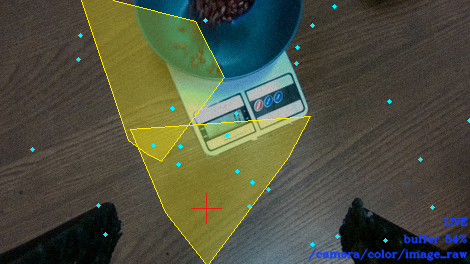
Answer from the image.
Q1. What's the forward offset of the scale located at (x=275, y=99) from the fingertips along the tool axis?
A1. 234 mm

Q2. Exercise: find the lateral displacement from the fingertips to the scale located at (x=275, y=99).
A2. right 53 mm

